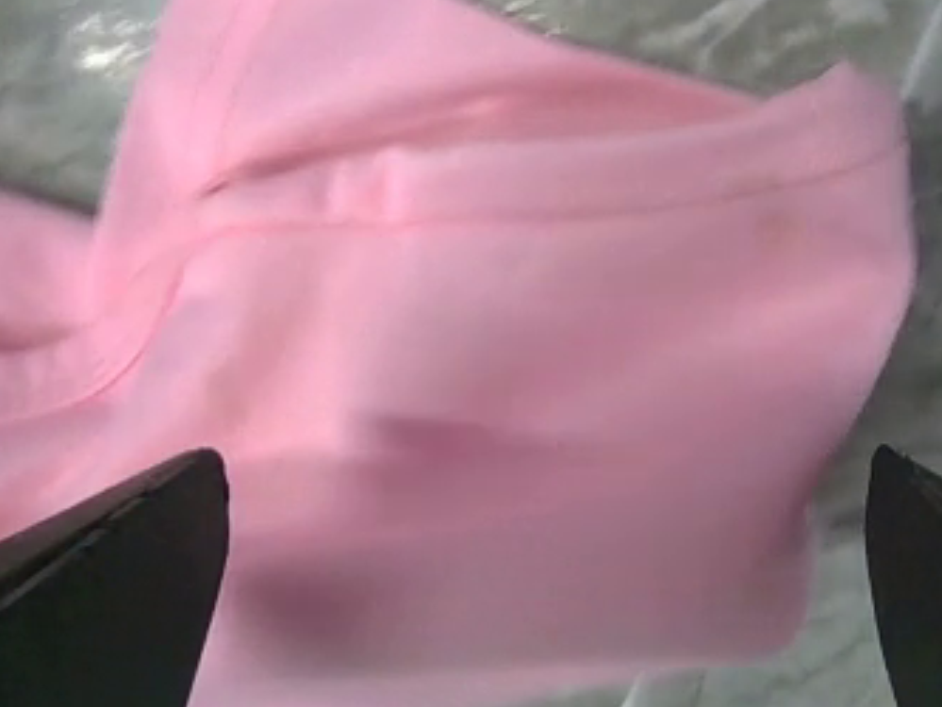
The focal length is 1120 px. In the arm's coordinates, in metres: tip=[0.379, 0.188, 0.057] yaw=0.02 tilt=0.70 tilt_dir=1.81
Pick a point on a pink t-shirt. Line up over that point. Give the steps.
Pink t-shirt: at (499, 295)
Spot straight below the gripper: (569, 442)
Error right in the picture: about -0.011 m
Error up in the picture: about 0.022 m
Picture right, in the arm's axes = (cos(yaw), sin(yaw)) = (cos(0.02), sin(0.02)) = (1.000, 0.020)
Picture up, in the arm's axes = (-sin(yaw), cos(yaw)) = (-0.020, 1.000)
Move = error right * picture right + error up * picture up = -0.011 * (1.000, 0.020) + 0.022 * (-0.020, 1.000) = (-0.011, 0.022) m
Goal = tip + move = (0.379, 0.188) + (-0.011, 0.022) = (0.368, 0.210) m
Distance to move = sqrt((-0.011)^2 + 0.022^2) = 0.025 m
Already lined up (within 0.02 m)? 0.025 >= 0.02, so no
